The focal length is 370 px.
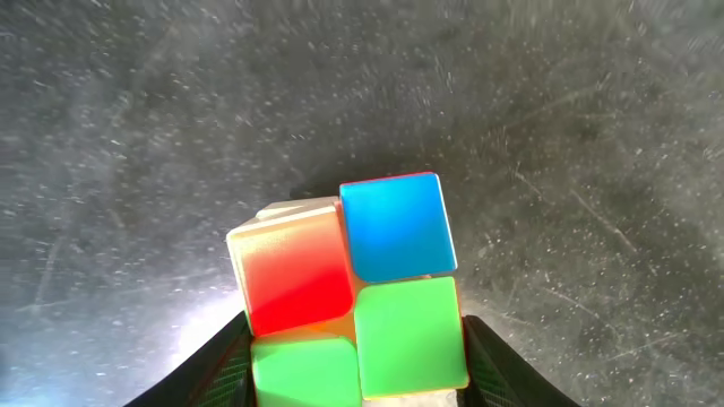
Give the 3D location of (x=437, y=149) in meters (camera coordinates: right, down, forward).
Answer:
(0.030, -0.022, 0.144)

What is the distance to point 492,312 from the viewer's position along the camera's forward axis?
140mm

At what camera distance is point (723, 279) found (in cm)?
14.0

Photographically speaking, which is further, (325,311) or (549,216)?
(549,216)

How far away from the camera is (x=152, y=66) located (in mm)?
147

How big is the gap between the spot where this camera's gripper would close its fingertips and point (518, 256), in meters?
0.07

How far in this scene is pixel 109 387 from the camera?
0.14 meters

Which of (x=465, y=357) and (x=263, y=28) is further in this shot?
(x=263, y=28)

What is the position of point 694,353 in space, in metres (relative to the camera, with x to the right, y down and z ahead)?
(0.126, 0.055, 0.139)

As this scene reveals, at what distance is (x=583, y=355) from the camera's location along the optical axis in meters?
0.14

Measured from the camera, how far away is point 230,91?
0.15 metres

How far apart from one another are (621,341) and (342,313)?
4.70 inches

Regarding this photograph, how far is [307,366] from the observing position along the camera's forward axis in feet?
0.27

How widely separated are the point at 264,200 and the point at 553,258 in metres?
0.11

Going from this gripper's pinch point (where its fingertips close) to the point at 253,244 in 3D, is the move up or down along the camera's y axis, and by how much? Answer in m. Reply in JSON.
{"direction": "up", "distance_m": 0.022}

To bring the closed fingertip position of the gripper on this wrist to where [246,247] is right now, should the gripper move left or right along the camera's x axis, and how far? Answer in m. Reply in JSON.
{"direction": "left", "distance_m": 0.026}

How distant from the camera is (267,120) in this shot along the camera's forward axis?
0.476 ft

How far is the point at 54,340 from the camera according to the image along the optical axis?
139mm

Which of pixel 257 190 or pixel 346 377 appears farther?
pixel 257 190

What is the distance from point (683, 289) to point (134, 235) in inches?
8.33

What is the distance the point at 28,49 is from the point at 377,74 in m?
0.14

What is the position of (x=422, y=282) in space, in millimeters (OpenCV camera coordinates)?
(15, 18, 87)

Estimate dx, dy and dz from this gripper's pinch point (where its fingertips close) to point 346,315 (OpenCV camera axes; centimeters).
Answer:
(-0.3, -0.5, -1.3)

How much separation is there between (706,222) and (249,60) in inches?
7.44

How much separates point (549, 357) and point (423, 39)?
13.2 cm
